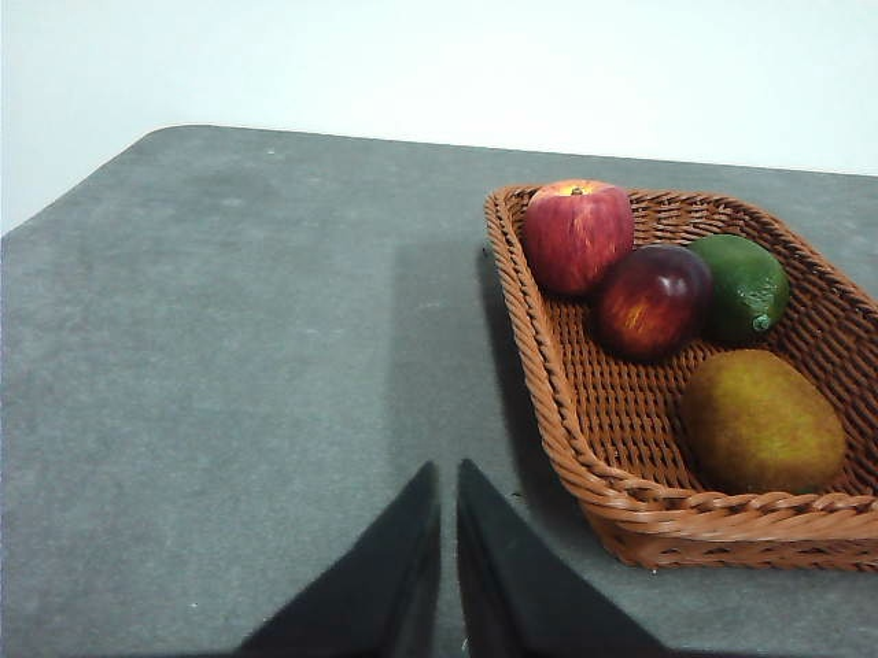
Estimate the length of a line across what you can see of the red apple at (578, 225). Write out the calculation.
Actual span ≈ 7.2 cm
Endpoints: (578, 180), (578, 294)
Span in pixels = 294 - 180 = 114 px
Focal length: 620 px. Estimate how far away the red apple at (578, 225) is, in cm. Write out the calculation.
Distance = focal length · actual span / span in pixels = 620 · 7.2 / 114 = 39.2 cm
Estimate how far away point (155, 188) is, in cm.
53.4
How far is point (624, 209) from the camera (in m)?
0.38
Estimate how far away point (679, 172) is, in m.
0.70
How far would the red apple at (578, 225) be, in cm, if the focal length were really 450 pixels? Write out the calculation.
Distance = focal length · actual span / span in pixels = 450 · 7.2 / 114 = 28.4 cm
